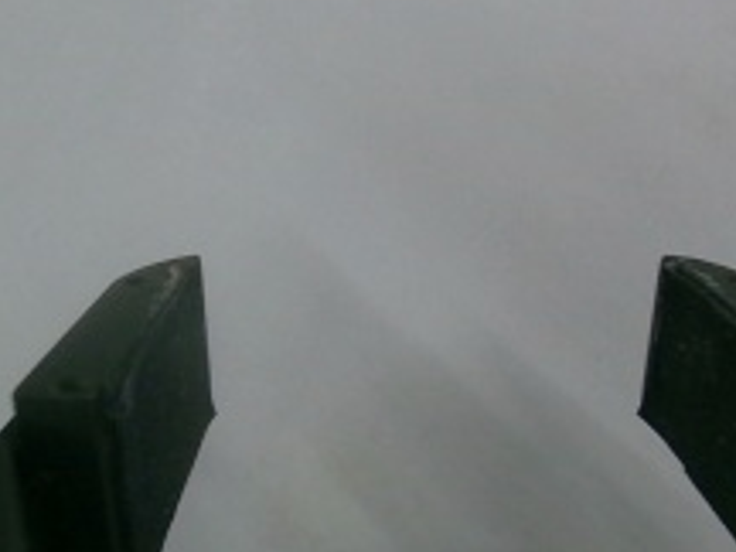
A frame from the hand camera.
**Which lies at the greater depth: the point at (546, 386) or the point at (666, 352)?
1) the point at (666, 352) 2) the point at (546, 386)**
2

**Let me know whether the point at (638, 93) is farther from the camera than 100 mm.
1) No 2) Yes**
2

**i need the depth for the point at (141, 260)
1) 93 mm 2) 147 mm**
2

**what is distance of the point at (448, 369) to the camera
1) 89 mm 2) 40 mm 3) 133 mm 4) 59 mm**
3

